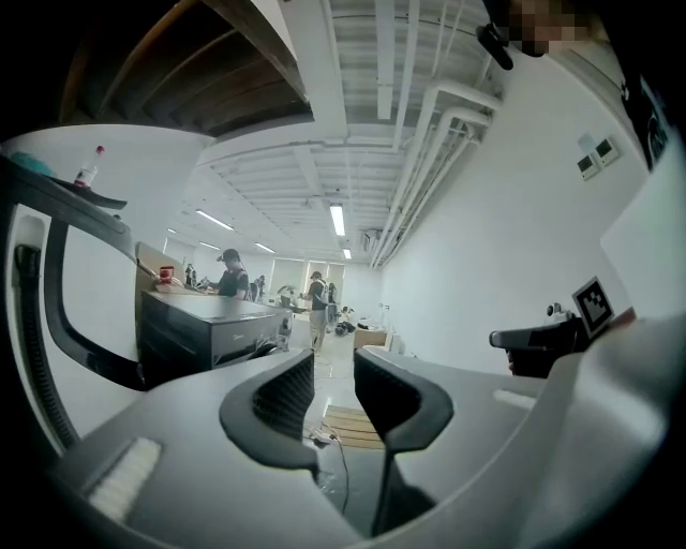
Please determine how far apart the spot at pixel <362, 198> and the spot at pixel <369, 279> are.
a. 2.39m
b. 1.20m
c. 4.76m
=> a. 2.39m
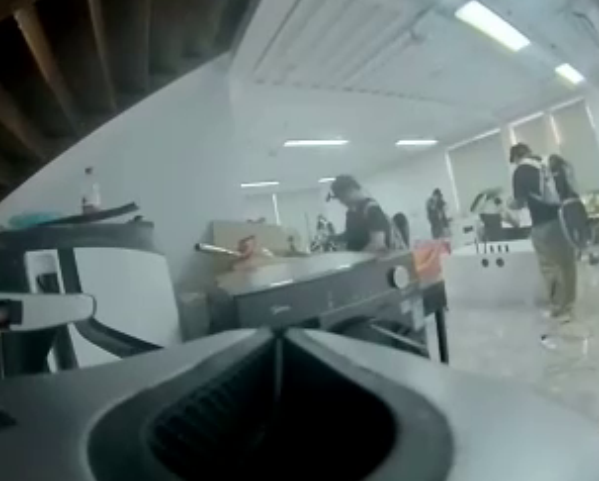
Please determine how far apart the spot at pixel <408, 268> and the spot at pixel <252, 111> are.
a. 7.02m
b. 3.29m
c. 14.99m
d. 32.01m
=> b. 3.29m
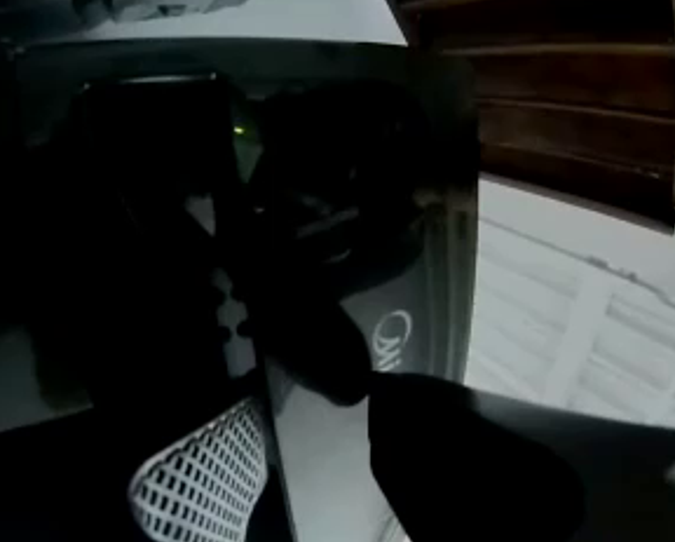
Please determine how far apart the spot at pixel <498, 294> and the spot at pixel <549, 48> are.
a. 0.44m
b. 3.16m
c. 1.63m
d. 0.85m
=> c. 1.63m
